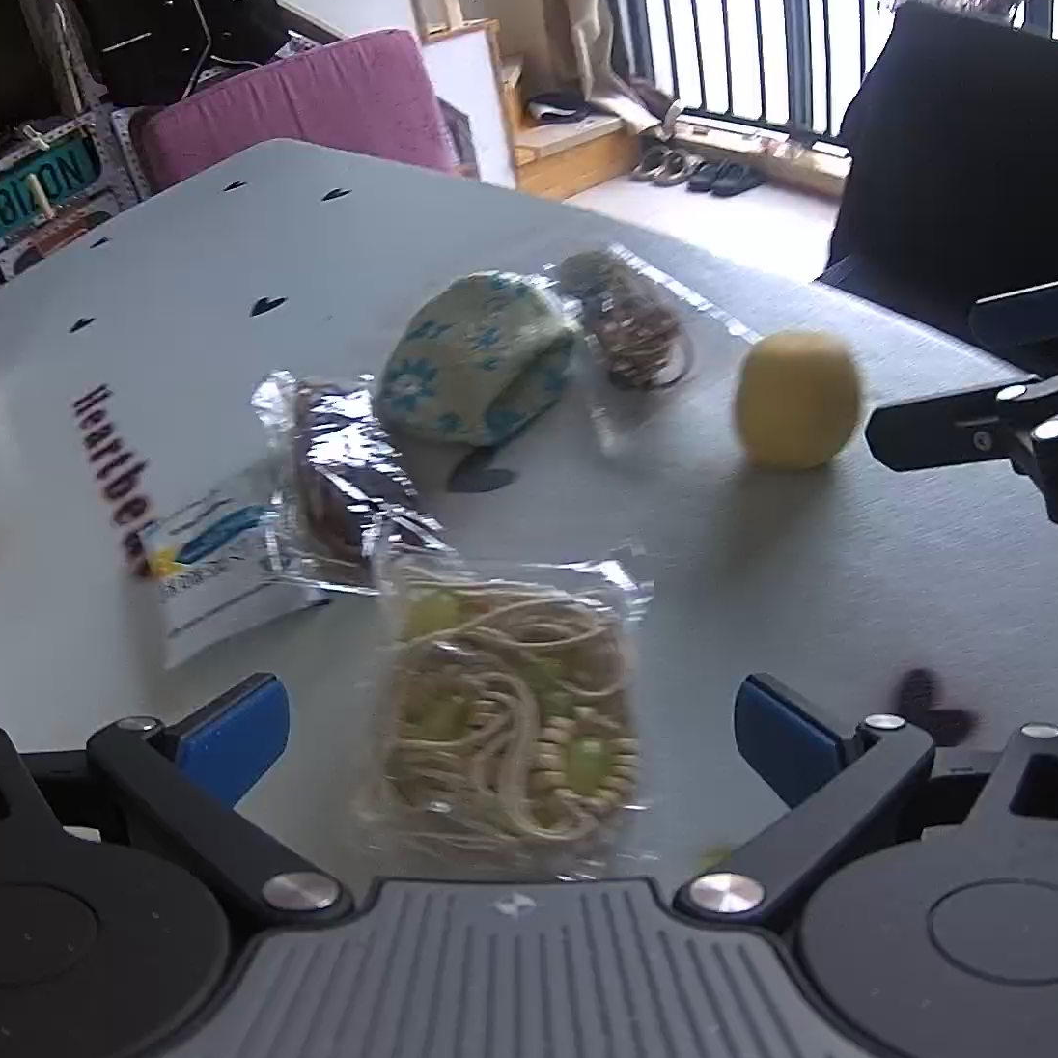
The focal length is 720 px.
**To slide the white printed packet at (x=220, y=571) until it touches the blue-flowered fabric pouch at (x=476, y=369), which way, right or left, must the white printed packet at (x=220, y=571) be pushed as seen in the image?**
Right.

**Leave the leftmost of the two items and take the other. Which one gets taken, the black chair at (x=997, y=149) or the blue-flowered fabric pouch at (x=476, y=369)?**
The black chair.

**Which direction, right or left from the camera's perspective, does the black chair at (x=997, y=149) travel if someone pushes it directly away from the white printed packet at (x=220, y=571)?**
Right.

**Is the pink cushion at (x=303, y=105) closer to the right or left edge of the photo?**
Left.

